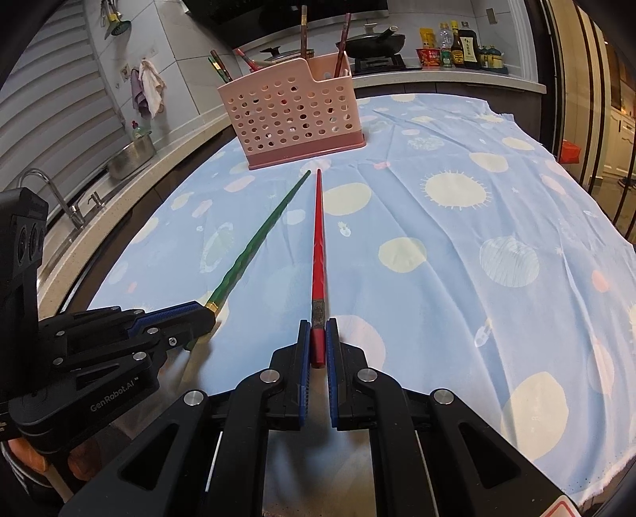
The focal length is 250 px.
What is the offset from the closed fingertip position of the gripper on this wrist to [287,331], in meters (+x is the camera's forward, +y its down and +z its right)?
(0.015, 0.002, -0.020)

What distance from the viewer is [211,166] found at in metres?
0.45

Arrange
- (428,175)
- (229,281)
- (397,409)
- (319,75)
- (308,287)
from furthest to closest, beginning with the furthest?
(319,75)
(428,175)
(229,281)
(308,287)
(397,409)

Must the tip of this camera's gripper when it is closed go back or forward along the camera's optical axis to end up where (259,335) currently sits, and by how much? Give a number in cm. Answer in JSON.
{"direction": "forward", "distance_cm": 1.9}

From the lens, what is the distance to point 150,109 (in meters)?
0.70

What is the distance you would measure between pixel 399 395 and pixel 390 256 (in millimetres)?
110

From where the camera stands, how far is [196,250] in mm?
238

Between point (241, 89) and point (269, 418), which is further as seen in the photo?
point (241, 89)

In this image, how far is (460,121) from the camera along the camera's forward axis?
0.33 metres

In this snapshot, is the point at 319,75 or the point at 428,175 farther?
the point at 319,75

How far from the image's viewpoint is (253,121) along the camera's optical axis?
303 mm

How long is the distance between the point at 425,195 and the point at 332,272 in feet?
0.38

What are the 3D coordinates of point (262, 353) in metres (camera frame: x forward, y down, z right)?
(0.138, 0.051, -0.034)

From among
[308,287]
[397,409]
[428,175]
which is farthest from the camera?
[428,175]

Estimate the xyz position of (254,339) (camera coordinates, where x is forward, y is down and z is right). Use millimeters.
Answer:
(147, 45, -41)

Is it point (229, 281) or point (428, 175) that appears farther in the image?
point (428, 175)

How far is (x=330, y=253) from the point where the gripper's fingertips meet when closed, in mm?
70

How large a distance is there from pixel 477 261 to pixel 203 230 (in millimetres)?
273

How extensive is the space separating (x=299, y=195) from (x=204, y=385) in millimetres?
201

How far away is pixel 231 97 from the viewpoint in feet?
0.89

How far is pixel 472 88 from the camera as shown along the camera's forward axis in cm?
59.2

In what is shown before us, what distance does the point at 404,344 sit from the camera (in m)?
0.12

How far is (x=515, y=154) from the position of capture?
0.22 meters

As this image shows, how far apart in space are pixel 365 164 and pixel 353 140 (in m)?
0.07

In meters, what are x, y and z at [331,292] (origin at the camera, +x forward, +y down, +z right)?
(0.157, 0.016, 0.008)

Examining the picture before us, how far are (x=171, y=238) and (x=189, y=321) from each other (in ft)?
0.64

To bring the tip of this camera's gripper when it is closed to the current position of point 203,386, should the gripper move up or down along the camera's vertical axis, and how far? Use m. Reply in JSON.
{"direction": "down", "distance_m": 0.038}
